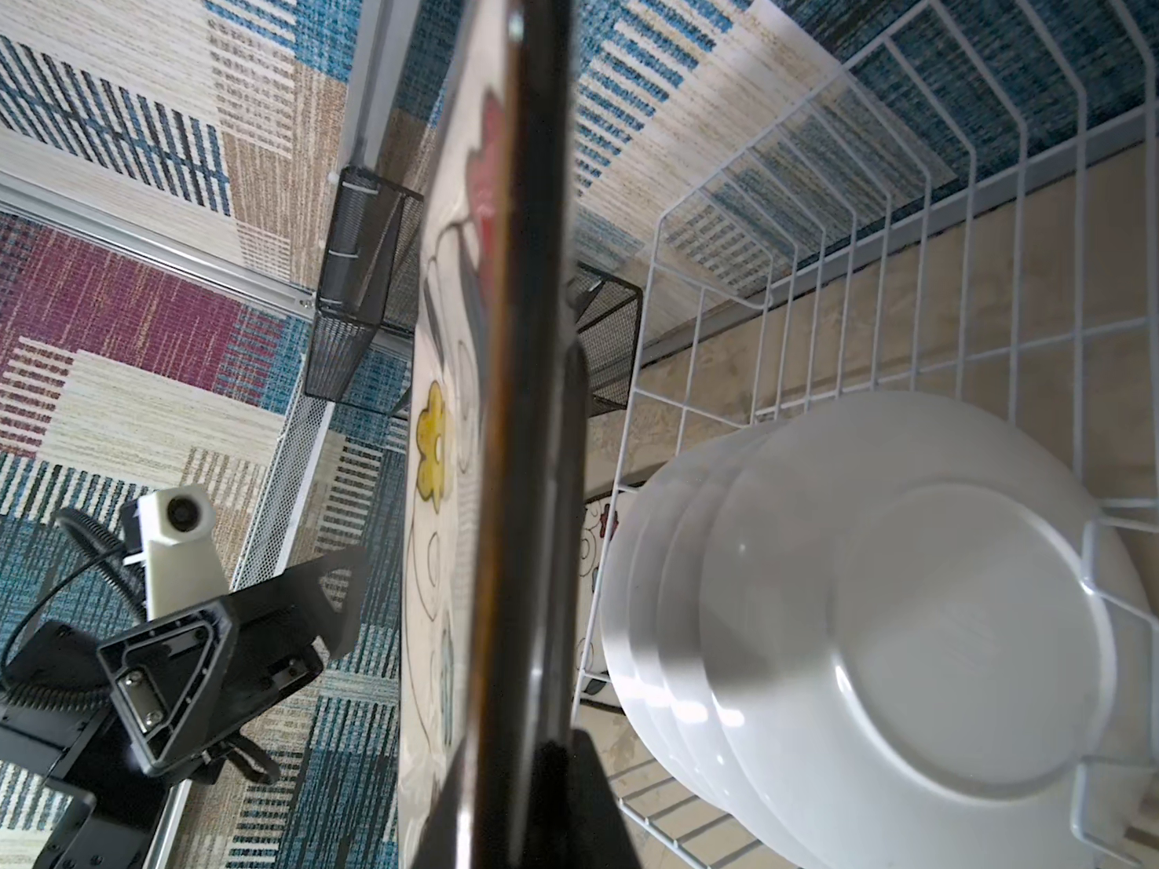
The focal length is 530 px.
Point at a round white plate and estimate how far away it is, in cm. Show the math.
Position in the image: (909, 649)
Endpoints: (703, 653), (1115, 653)
Size in pixels = 1115 − 703 = 412 px
Actual size ≈ 15.8 cm
Distance from the camera = focal length × actual size ÷ size in pixels = 530 × 15.8 ÷ 412 = 20.3 cm
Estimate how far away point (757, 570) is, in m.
0.22
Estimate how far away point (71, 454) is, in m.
0.68
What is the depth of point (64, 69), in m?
0.46
